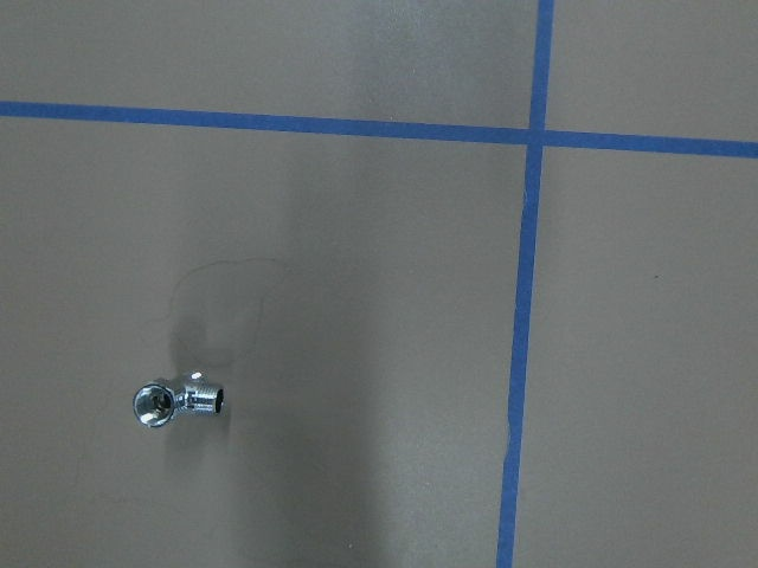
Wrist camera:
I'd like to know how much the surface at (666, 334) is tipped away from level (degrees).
0
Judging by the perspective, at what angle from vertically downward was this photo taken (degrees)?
2
